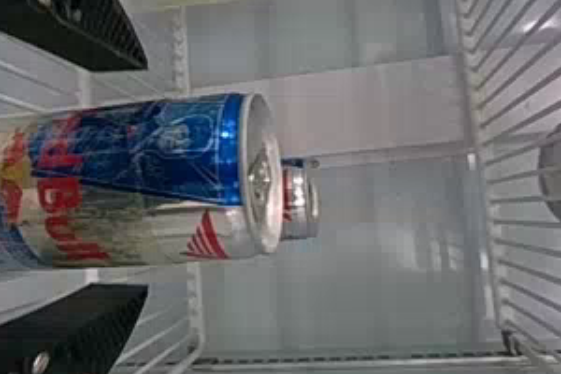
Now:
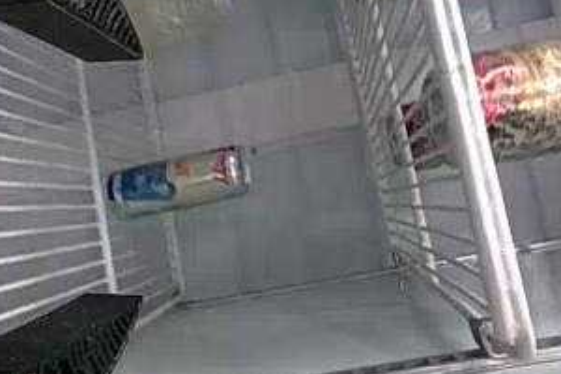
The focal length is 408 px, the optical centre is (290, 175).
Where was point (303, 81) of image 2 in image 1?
[393, 76]
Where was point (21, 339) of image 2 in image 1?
on the gripper
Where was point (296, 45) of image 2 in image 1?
[384, 28]
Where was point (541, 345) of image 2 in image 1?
out of view
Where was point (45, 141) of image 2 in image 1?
hidden
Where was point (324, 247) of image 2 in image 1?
[400, 308]
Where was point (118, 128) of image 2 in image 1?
hidden
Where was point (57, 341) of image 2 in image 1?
on the gripper
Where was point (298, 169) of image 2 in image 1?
[373, 195]
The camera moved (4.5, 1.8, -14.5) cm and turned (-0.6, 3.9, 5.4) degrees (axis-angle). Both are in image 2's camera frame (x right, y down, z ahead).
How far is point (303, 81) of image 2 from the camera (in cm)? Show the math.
Same point in image 1: (393, 76)
Lens distortion: small
With the camera's turn undone = (393, 76) rotated by (0.6, -3.9, -5.4) degrees = (354, 65)
Shift in x = 354 - 303 = 51 px
Pixels from centre = 354 - 290 = 64 px
Depth = (focal length * move right - pixels from centre * move ahead) / shift = (408 * 4.5 - 64 * (-14.5)) / 51 = (1836 - (-928)) / 51 = 2764 / 51 = 54.2 cm
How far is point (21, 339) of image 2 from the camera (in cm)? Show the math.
Same point in image 1: it moves with the camera, so can't triangulate
Estimated depth ~ 12.4 cm
